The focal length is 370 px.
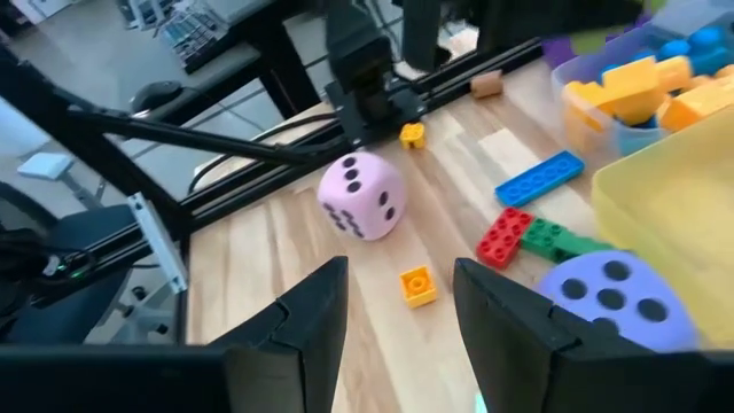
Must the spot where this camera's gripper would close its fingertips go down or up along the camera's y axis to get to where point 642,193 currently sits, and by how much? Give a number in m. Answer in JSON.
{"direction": "up", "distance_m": 0.034}

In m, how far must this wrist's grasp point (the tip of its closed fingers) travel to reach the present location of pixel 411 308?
0.288

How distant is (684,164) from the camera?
0.363 m

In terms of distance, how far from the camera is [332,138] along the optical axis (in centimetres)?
61.5

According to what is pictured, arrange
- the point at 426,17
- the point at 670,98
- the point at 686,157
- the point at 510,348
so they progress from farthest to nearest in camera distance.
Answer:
the point at 670,98
the point at 686,157
the point at 426,17
the point at 510,348

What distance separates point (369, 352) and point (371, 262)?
0.107 m

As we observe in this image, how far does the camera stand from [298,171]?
584 millimetres

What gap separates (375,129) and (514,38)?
360 millimetres

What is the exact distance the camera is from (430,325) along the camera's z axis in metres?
0.373

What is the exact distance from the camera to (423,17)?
183mm

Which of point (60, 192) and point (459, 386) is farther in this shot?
point (60, 192)

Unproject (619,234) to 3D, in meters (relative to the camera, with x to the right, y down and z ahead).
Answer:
(0.224, 0.023, 0.331)

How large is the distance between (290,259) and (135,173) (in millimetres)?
247

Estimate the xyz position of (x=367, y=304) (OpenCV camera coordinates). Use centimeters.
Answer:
(-0.1, 10.5, 41.0)

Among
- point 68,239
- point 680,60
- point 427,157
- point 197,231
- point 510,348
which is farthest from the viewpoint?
point 68,239

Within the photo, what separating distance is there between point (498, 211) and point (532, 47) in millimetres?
303

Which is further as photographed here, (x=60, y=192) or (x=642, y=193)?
(x=60, y=192)

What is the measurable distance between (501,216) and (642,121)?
15.7 cm

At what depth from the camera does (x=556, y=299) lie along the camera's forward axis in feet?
0.887

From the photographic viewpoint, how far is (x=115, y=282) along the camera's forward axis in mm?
1204

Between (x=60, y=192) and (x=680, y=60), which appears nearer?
(x=680, y=60)

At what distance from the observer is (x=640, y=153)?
33.5cm

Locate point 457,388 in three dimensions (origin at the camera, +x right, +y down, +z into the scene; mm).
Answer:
(78, 159, 329)

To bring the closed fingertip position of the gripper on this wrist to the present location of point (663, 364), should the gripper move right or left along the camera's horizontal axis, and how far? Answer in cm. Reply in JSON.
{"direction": "right", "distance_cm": 2.1}

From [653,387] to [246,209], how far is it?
23.42 inches

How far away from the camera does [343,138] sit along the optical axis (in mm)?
582

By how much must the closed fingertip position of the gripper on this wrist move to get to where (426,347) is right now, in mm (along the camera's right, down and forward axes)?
(45, 115, 251)
